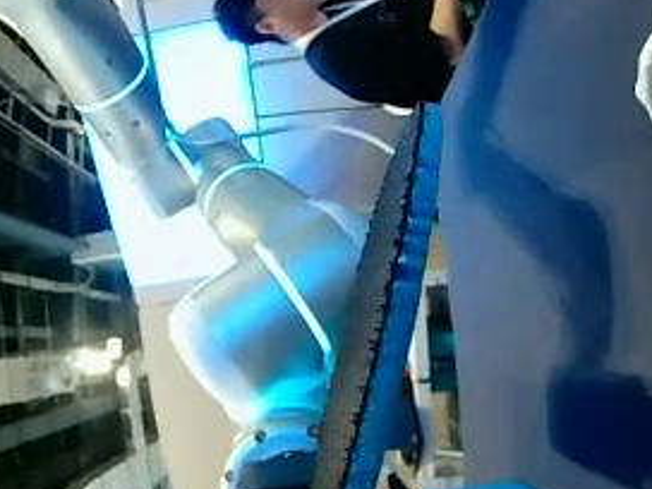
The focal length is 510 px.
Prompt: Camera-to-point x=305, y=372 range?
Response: 36cm

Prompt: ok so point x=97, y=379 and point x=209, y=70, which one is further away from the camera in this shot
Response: point x=97, y=379

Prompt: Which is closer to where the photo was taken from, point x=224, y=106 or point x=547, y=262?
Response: point x=547, y=262

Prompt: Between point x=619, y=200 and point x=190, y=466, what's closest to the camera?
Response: point x=619, y=200

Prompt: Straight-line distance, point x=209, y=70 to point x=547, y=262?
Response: 155cm

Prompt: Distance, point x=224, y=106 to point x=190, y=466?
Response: 173cm

